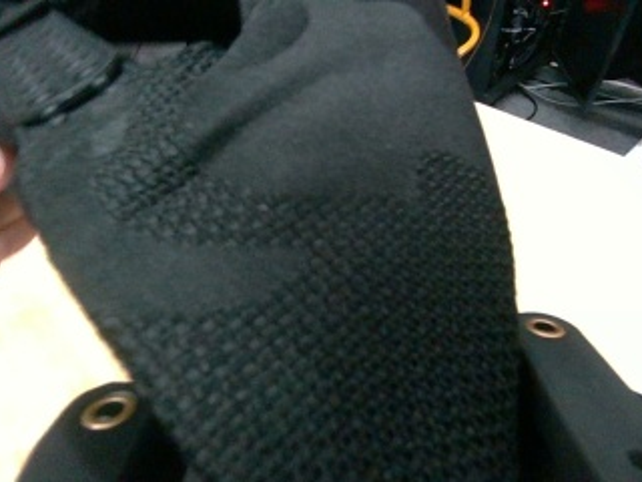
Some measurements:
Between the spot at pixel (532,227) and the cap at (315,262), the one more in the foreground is the cap at (315,262).
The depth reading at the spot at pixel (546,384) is sixty-six millimetres.
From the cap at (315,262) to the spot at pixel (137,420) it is thirty-eight millimetres.
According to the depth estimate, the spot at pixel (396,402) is fifty-eight millimetres from the camera.
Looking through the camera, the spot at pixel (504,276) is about seventy-one millimetres away.
